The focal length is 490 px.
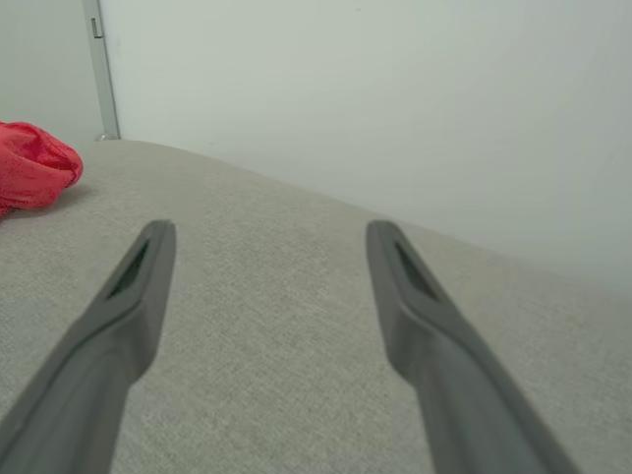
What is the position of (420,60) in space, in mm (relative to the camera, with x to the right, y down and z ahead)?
(115, -198, 538)

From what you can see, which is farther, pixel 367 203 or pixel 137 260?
pixel 367 203

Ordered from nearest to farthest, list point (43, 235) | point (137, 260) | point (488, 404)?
point (488, 404) → point (137, 260) → point (43, 235)

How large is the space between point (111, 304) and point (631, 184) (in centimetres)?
51.3

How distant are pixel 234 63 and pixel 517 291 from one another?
523 millimetres

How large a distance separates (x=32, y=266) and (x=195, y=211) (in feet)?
0.451

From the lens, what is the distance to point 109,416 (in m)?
0.071

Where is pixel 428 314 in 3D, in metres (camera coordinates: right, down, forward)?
(0.018, 0.012, 0.082)

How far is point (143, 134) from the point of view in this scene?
892 mm

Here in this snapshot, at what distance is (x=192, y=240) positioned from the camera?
364 mm

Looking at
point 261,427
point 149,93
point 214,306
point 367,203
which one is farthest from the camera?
point 149,93

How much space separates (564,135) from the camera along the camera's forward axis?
1.598 ft

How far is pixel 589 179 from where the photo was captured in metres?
0.489

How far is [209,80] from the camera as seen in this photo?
0.734 metres

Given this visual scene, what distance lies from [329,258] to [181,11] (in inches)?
22.05

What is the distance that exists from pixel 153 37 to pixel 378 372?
0.726 meters

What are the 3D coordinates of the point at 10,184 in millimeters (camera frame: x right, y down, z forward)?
(-248, -42, 362)

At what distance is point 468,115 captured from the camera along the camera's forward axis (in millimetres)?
532

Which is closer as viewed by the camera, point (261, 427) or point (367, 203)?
point (261, 427)

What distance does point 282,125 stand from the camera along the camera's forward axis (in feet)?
2.239

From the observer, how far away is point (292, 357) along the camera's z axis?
0.868 ft

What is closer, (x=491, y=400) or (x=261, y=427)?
(x=491, y=400)

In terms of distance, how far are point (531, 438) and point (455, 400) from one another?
0.010 m
